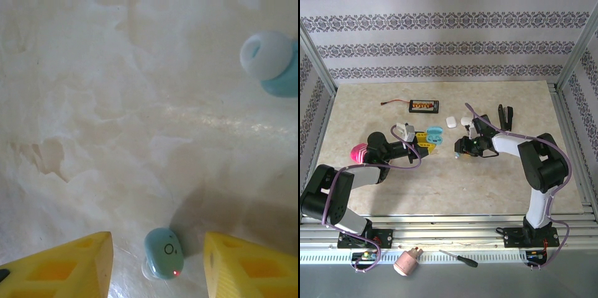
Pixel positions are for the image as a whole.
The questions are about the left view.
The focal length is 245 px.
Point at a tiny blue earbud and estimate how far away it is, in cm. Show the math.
Position in the image: (164, 253)
Edge pixels: (146, 258), (181, 249)
Apparent size = √((181 − 146)² + (258 − 249)²) = 36 px
Actual size ≈ 1.5 cm
Depth = focal length × actual size ÷ apparent size = 245 × 1.5 ÷ 36 = 10.2 cm
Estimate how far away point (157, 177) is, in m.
0.112
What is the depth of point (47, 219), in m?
0.179
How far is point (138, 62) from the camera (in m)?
0.109
